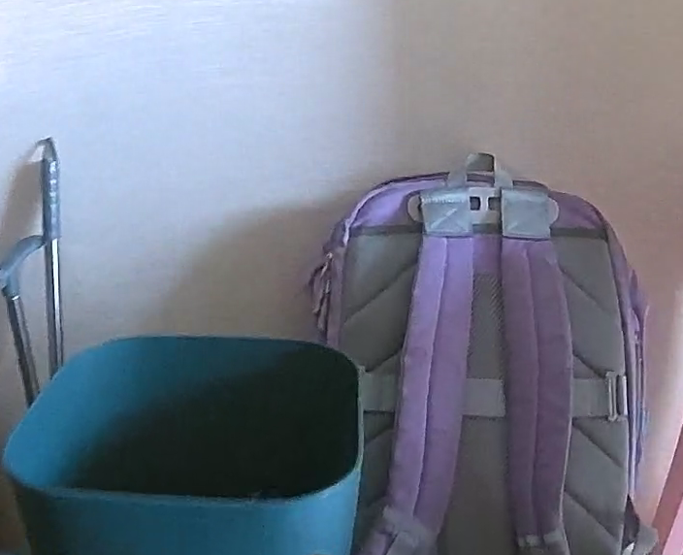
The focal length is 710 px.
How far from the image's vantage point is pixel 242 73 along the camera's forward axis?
75.7cm

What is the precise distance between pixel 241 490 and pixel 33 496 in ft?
0.88

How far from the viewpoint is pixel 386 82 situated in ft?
2.49

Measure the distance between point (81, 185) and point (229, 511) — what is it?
548mm

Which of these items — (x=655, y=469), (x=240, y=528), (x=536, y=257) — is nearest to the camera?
(x=240, y=528)

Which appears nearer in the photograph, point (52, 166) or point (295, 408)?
point (295, 408)

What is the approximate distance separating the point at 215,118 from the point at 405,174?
212 mm

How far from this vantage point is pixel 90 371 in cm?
53.9

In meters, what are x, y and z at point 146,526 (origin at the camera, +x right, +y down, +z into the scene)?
(-0.103, 0.135, 0.366)

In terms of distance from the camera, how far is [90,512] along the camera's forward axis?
364 mm

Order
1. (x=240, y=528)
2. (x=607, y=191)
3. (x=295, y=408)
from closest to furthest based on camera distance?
(x=240, y=528), (x=295, y=408), (x=607, y=191)

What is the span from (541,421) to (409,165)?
30.4cm

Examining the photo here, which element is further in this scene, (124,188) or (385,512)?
(124,188)

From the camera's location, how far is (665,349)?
837mm

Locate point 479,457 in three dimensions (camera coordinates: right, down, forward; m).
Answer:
(0.137, 0.165, 0.672)

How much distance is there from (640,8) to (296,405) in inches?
22.51

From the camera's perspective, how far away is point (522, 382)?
66.8 centimetres

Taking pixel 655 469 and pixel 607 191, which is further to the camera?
pixel 655 469

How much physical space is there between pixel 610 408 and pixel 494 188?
242 millimetres

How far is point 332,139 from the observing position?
0.78m

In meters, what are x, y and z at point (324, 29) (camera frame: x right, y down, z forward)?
(-0.007, -0.263, 0.742)

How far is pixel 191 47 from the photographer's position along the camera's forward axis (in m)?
0.75

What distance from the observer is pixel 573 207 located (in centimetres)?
71.9
